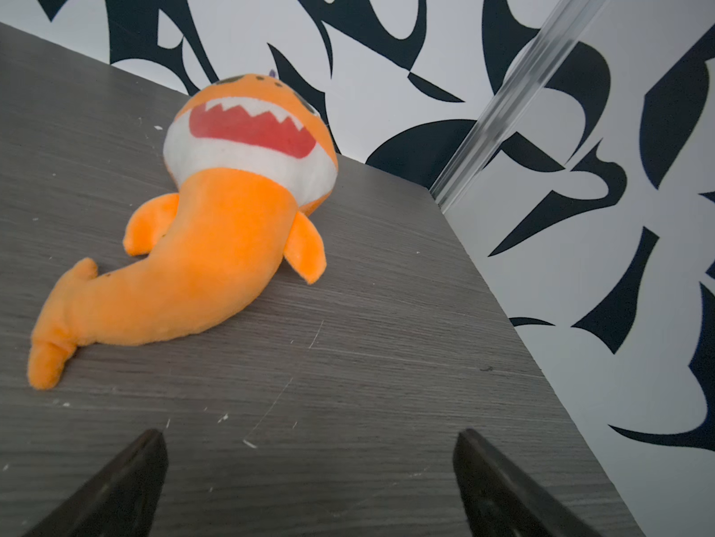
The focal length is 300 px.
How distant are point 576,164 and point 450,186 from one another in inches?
7.21

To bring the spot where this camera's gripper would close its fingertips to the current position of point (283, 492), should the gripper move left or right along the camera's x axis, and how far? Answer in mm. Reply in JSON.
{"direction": "left", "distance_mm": 20}

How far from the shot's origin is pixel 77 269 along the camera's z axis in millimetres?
141

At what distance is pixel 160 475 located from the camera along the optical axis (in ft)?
0.267

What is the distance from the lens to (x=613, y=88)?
39.8 centimetres

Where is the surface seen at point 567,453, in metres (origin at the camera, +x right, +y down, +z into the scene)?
(0.159, 0.134, 0.260)

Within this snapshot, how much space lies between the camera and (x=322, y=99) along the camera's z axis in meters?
0.444

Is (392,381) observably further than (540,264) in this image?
No

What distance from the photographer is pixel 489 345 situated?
30.9 centimetres

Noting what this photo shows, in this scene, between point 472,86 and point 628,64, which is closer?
point 628,64

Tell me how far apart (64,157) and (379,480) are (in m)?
0.306

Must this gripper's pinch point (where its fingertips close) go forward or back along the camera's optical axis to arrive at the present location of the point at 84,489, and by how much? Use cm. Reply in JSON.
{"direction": "back", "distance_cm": 3.3}

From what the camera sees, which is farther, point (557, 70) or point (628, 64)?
point (557, 70)

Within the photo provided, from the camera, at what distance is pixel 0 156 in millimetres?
174

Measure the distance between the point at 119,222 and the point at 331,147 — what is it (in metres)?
0.162

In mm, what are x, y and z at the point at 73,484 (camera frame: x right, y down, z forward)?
(-111, 80, 101)

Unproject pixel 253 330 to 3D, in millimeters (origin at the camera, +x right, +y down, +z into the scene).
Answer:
(-68, 38, 186)

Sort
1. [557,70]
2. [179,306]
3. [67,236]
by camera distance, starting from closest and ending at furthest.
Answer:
[179,306] → [67,236] → [557,70]

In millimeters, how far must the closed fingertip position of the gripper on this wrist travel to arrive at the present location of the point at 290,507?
71

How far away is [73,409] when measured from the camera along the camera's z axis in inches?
4.51

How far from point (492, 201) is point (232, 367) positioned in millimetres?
465

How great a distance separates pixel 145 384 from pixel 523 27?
58.4 centimetres

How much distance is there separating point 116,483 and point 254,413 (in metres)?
0.096

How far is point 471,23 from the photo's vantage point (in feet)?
1.425

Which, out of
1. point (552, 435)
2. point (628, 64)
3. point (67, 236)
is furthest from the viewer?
point (628, 64)

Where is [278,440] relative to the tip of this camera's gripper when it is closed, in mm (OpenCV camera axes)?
(-26, 33, 60)

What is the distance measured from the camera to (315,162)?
0.205 metres
